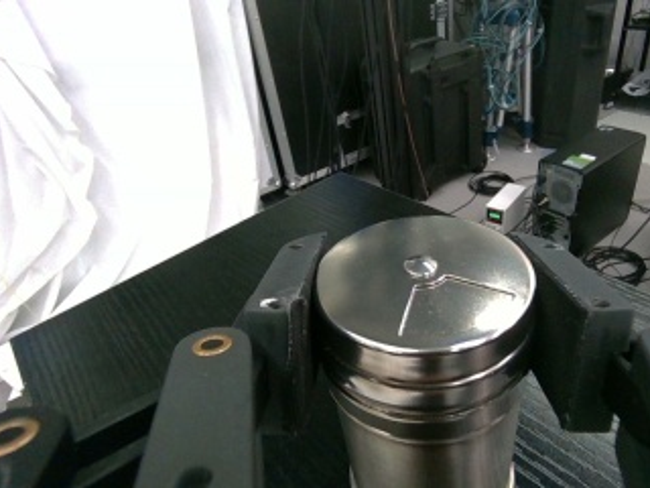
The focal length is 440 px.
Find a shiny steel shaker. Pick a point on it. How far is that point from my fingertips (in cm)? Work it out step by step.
Where the fingertips would meet: at (412, 268), depth ~ 11.2 cm
Shiny steel shaker: at (427, 281), depth ~ 8.1 cm
Forward = object depth - fingertip depth = 8.1 - 11.2 = -3.1 cm
Right of the fingertips ~ 0.0 cm
Down from the fingertips ~ 0.1 cm
Distance = sqrt(forward**2 + right**2 + down**2) = sqrt((-3.1)**2 + 0.0**2 + 0.1**2) = 3.1 cm
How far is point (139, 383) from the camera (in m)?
0.172
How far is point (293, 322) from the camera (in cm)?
7.2
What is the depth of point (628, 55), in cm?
275.5
